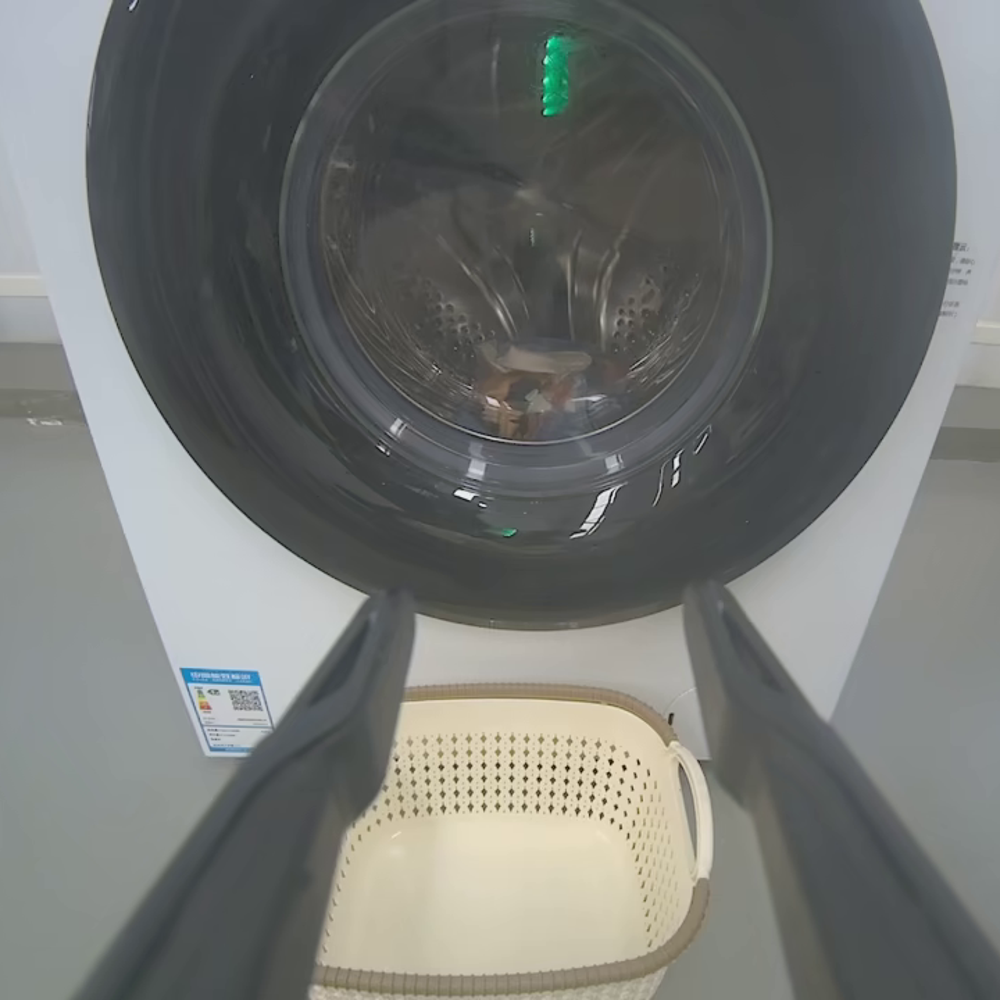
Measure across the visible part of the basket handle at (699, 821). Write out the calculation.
True size ≈ 8.1 cm
Endpoints: (684, 746), (710, 872)
Size in pixels = √((710 - 684)² + (872 - 746)²) = 129 px
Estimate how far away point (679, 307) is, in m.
0.433
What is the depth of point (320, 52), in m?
0.338
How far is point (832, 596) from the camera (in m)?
0.529
